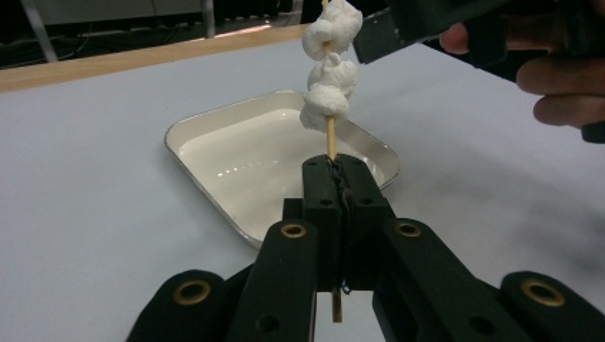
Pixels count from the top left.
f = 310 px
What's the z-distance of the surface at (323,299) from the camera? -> Roughly 18.0cm.
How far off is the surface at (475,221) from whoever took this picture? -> It's about 24.2cm away.
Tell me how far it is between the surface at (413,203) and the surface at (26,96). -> They're about 36.1cm apart.
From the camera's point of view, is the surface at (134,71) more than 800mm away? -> No
